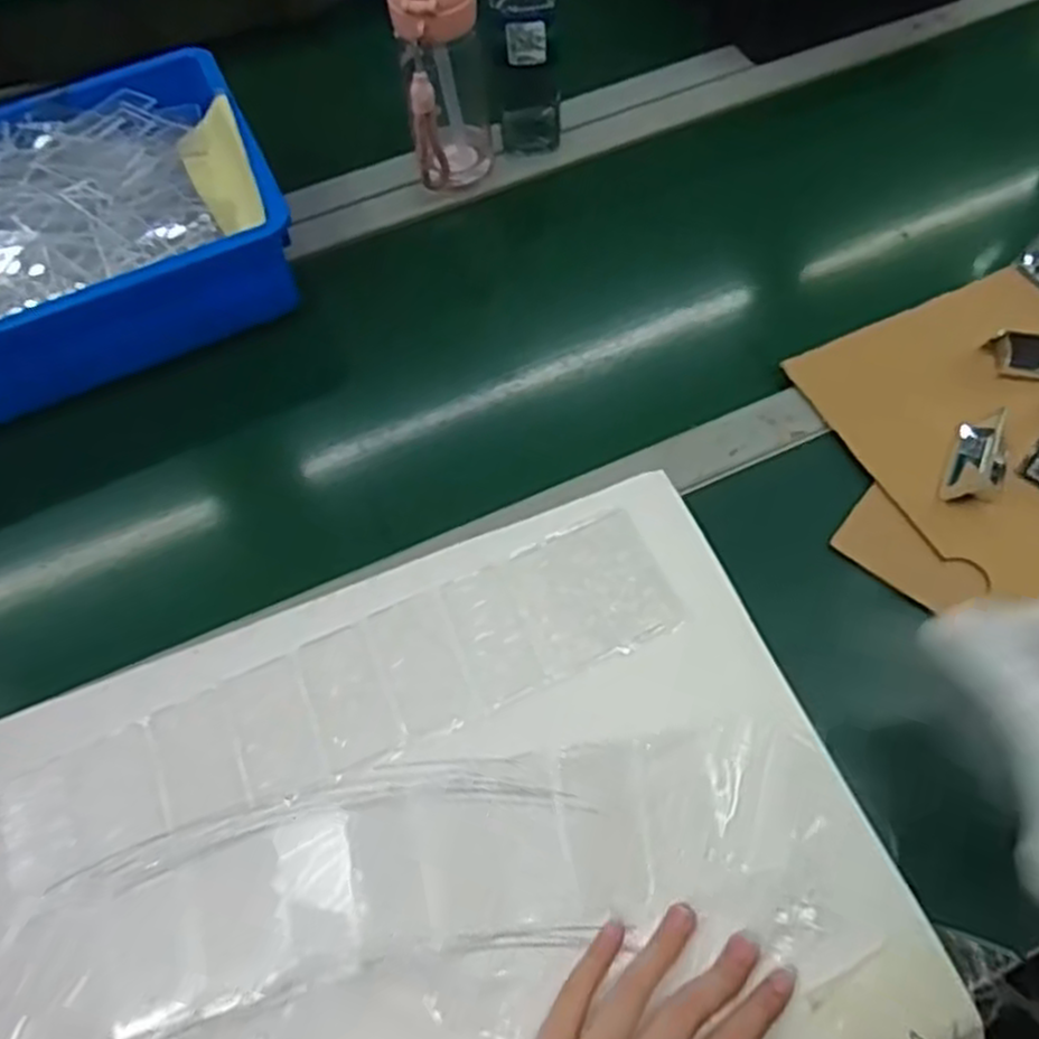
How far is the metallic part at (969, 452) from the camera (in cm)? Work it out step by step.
Edges: (994, 414), (970, 499)
Actual size ≈ 5.6 cm
Apparent size = √((994 - 970)² + (499 - 414)²) = 88 px
Focal length ≈ 840 px
Distance from the camera = focal length · actual size / apparent size = 840 · 5.6 / 88 = 53.5 cm
